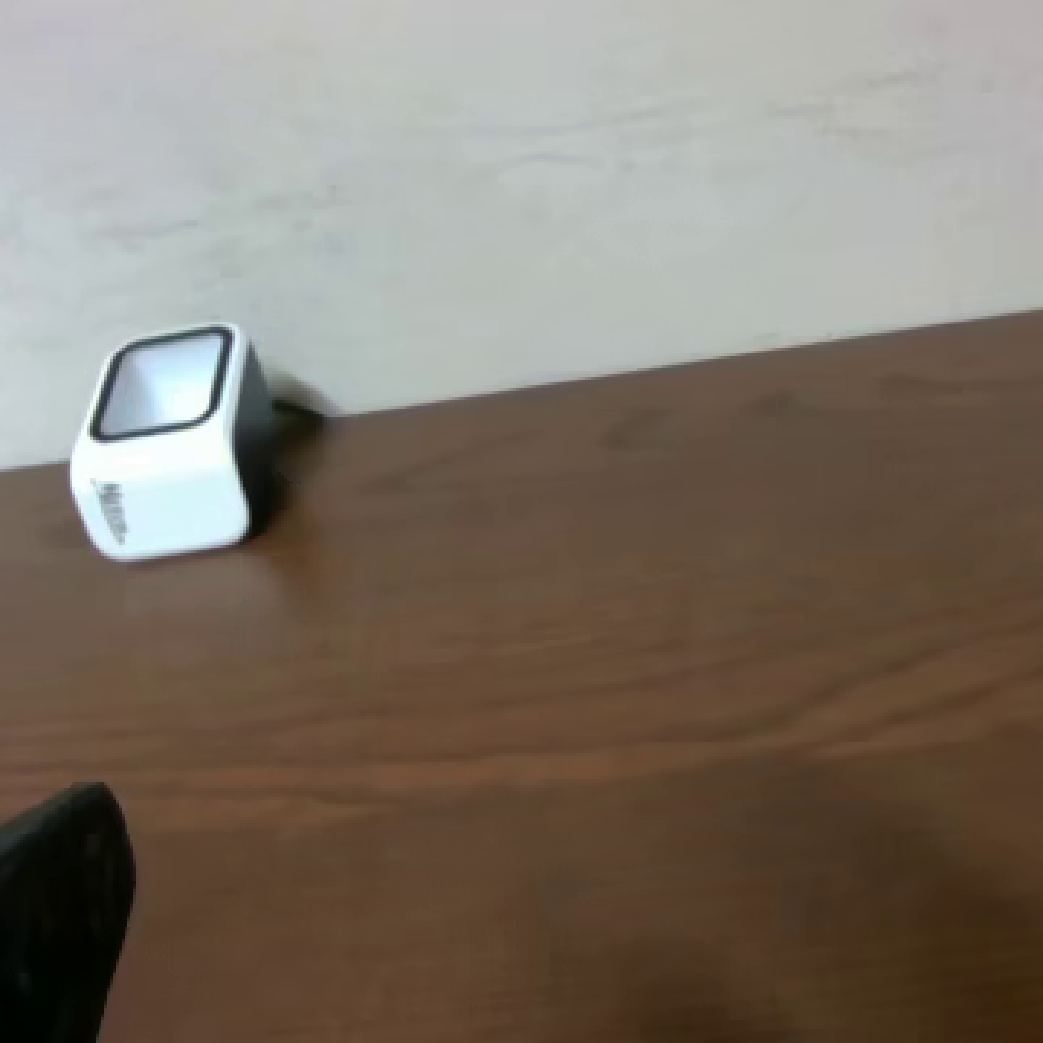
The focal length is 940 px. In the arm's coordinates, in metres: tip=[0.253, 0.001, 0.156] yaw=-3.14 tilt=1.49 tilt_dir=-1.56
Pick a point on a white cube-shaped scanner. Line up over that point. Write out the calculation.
White cube-shaped scanner: pixel (175, 444)
Going straight down, the gripper lands: below the image
Error right in the image ≈ -0.224 m
Error up in the image ≈ 0.360 m
Image right, in the arm's axes = (cos(yaw), sin(yaw)) = (cos(-3.14), sin(-3.14)) = (-1.000, -0.002)
Image up, in the arm's axes = (-sin(yaw), cos(yaw)) = (0.002, -1.000)
Move = error right · image right + error up · image up = -0.224 · (-1.000, -0.002) + 0.360 · (0.002, -1.000) = (0.225, -0.360) m
Goal = tip + move = (0.253, 0.001) + (0.225, -0.360) = (0.478, -0.359) m
Length of the move = √(0.225² + (-0.360)²) = 0.425 m
Lined up already (within 0.02 m)? 0.425 ≥ 0.02, so no
